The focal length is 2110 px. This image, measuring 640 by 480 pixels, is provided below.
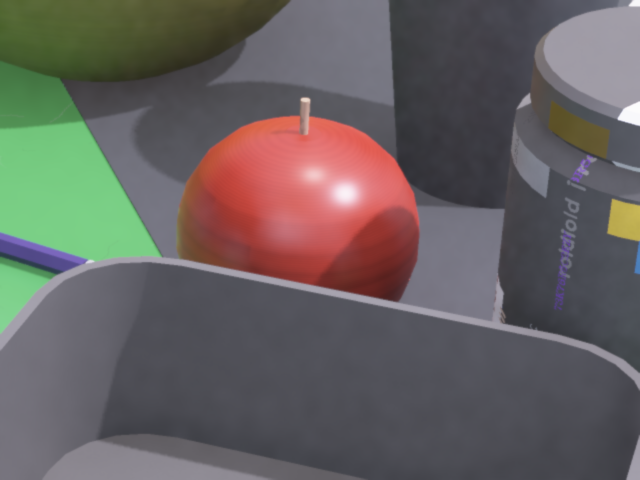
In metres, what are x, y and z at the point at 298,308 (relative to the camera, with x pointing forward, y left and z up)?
(0.524, 0.005, -0.017)

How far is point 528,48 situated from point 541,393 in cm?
16.2

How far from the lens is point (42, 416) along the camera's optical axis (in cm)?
52.6

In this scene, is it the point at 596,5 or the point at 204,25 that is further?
the point at 204,25

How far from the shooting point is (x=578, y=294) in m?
0.516

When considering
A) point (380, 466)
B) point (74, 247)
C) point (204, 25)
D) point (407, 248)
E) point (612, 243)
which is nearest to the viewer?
point (612, 243)

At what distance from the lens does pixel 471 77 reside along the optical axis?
653mm

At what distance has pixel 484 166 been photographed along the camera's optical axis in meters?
0.671

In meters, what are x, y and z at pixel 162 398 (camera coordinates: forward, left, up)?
(0.549, 0.041, -0.041)

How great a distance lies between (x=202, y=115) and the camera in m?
0.728

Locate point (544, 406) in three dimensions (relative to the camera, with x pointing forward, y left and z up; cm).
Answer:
(51.6, -5.5, -4.1)

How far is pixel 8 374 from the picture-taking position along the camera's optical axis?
0.498 meters

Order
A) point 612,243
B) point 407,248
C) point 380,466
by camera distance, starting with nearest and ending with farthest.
1. point 612,243
2. point 380,466
3. point 407,248

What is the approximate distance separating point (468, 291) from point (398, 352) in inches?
4.56

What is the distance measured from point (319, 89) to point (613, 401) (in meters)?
0.274

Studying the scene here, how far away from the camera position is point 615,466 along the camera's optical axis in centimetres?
50.8

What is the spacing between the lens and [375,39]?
0.792m

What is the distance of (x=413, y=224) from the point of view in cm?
58.4

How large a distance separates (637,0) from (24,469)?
0.382 m

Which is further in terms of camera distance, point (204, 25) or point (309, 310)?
point (204, 25)

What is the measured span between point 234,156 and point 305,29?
0.230 meters
